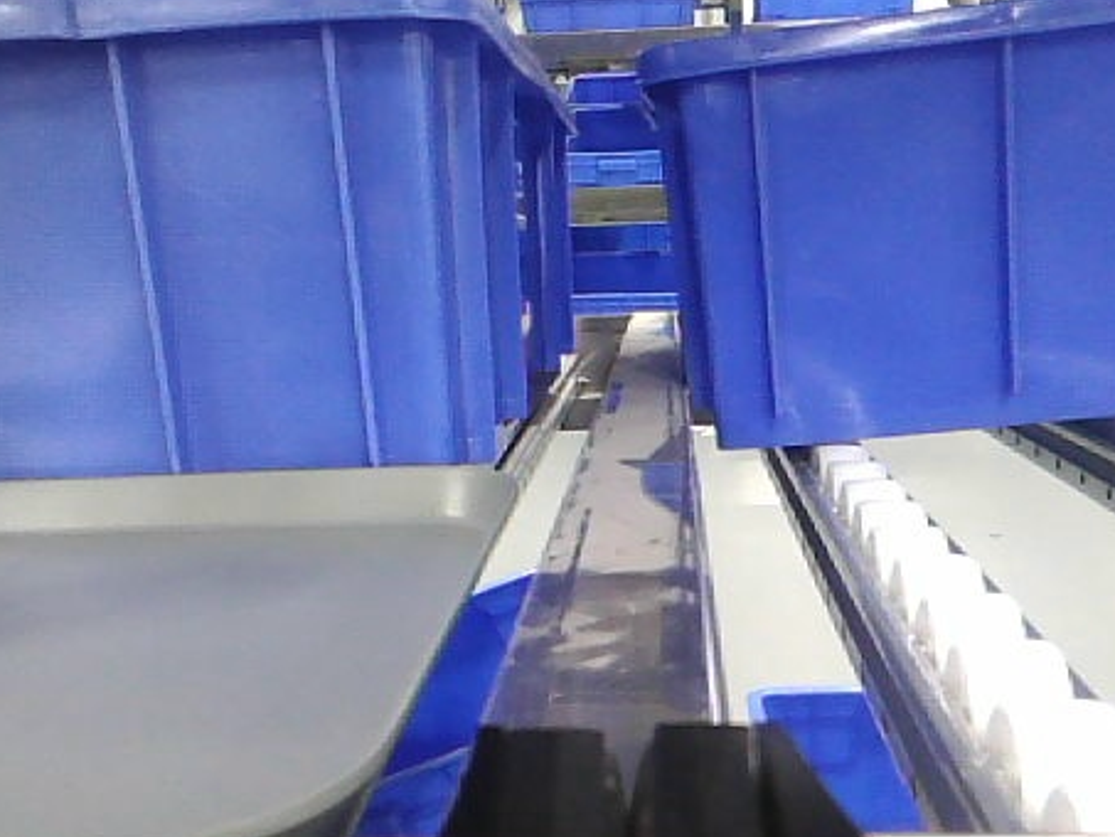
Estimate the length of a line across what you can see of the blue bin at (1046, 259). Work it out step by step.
Actual span ~ 17.0 cm
Opposite edges: (1019, 2), (1063, 416)
Span in pixels = sqrt((1063 - 1019)**2 + (416 - 2)**2) = 416 px
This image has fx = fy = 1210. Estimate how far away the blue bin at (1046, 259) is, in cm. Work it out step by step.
Depth = focal length * actual span / span in pixels = 1210 * 17.0 / 416 = 49.4 cm
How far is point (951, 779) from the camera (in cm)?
26.3
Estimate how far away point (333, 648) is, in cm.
29.9
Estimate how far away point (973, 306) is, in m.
0.52
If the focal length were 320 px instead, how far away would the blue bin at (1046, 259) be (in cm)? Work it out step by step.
Depth = focal length * actual span / span in pixels = 320 * 17.0 / 416 = 13.1 cm
